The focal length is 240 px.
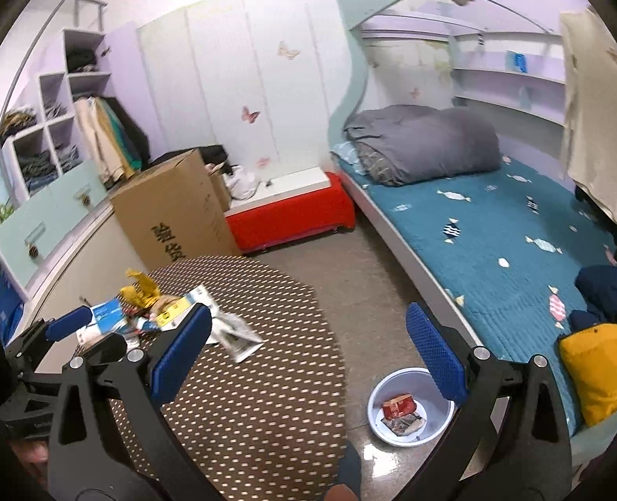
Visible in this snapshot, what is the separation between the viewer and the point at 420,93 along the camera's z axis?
4.664ft

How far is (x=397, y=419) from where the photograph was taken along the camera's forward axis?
65.8 cm

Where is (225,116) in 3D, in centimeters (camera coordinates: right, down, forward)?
(-55.6, -88.0, 136.9)

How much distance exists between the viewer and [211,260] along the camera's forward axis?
1.556 feet

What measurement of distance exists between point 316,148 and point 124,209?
1.29m

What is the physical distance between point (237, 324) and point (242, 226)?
122.3cm

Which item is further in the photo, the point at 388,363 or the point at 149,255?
the point at 149,255

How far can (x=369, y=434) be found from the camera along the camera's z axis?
0.67 meters

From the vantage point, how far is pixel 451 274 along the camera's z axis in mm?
646

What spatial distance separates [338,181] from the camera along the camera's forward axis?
1.57 meters

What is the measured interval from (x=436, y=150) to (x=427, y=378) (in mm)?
1033

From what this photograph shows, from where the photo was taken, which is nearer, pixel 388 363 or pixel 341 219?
pixel 388 363

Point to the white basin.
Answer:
(377,398)

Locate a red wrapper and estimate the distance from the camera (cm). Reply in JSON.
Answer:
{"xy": [398, 406], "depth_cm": 69.0}

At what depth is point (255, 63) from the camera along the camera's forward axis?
1.18 metres

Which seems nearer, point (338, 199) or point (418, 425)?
point (418, 425)

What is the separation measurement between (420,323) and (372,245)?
143.7 cm

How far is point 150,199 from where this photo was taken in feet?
2.97

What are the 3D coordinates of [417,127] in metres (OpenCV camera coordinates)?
(0.586, -0.648, 1.079)
